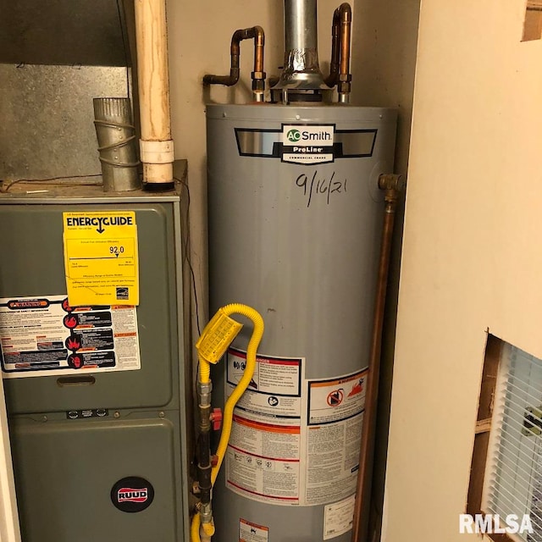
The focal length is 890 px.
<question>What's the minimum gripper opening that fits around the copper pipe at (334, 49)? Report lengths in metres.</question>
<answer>The real-world width of the copper pipe at (334, 49) is close to 0.022 m.</answer>
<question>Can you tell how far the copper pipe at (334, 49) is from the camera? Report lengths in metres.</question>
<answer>From where the picture was taken, the copper pipe at (334, 49) is about 2.285 m away.</answer>
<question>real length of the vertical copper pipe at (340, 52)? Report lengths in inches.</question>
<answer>From one end to the other, the vertical copper pipe at (340, 52) is roughly 9.4 in.</answer>
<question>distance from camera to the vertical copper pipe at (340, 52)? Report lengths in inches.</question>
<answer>Relative to the camera, the vertical copper pipe at (340, 52) sits at a depth of 85.7 in.</answer>
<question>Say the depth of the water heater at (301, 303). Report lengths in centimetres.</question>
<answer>The camera is separated from the water heater at (301, 303) by 206.5 cm.</answer>
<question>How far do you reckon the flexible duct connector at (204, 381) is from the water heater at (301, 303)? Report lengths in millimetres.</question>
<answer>The distance from the flexible duct connector at (204, 381) to the water heater at (301, 303) is 290 mm.</answer>
